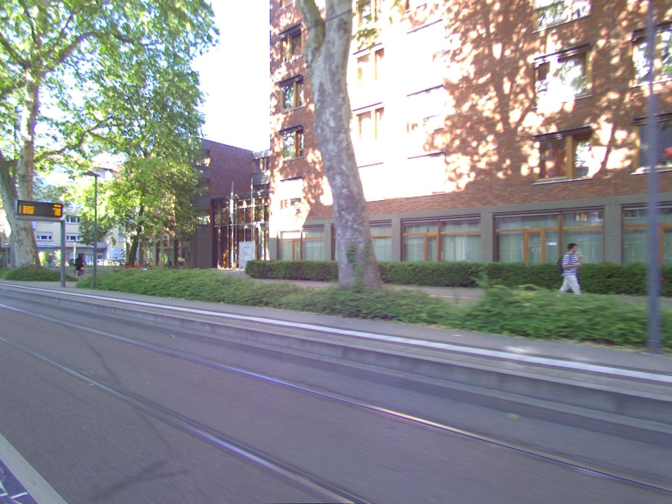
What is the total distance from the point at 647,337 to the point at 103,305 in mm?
11215

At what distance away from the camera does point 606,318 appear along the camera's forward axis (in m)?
5.99

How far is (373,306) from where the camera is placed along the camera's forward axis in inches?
319

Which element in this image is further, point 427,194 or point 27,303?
point 427,194

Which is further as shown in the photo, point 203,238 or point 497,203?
point 203,238

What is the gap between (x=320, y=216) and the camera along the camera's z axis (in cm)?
2434

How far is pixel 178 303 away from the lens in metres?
10.9

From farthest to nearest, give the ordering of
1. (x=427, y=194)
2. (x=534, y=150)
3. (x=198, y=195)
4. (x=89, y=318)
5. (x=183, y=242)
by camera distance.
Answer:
(x=198, y=195) → (x=183, y=242) → (x=427, y=194) → (x=534, y=150) → (x=89, y=318)

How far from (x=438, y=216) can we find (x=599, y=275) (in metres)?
7.19

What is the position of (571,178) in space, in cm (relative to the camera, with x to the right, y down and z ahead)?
(902, -273, 1652)

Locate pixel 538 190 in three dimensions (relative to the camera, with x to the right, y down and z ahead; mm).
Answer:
(8070, -2400, 17169)

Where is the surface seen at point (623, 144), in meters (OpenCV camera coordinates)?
(10.25, -3.73, 15.44)

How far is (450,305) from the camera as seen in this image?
26.6 feet

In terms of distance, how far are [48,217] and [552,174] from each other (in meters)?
20.9

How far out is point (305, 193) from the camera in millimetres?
25026

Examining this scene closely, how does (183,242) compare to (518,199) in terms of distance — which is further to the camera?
(183,242)

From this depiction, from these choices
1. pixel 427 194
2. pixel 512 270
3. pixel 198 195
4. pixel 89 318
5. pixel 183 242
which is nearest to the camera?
pixel 89 318

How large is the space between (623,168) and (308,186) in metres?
15.3

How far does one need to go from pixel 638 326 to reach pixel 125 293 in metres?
14.6

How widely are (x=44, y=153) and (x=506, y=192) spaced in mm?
27652

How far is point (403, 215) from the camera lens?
20881 mm

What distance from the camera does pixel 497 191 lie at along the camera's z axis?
18.1 metres

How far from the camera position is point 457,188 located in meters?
19.2
